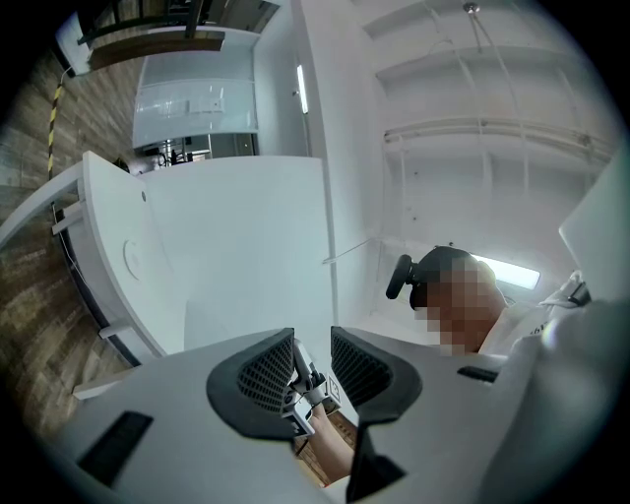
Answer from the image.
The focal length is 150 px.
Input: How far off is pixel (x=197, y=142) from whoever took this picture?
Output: About 382.4 centimeters.
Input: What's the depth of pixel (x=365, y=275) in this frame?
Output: About 210.8 centimeters.
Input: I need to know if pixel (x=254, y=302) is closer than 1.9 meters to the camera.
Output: Yep.
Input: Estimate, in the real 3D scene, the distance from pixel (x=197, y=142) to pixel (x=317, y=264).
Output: About 647.1 centimeters.
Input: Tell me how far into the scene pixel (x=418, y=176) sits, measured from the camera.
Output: About 172.4 centimeters.
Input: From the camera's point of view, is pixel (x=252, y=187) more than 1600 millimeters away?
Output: Nope.
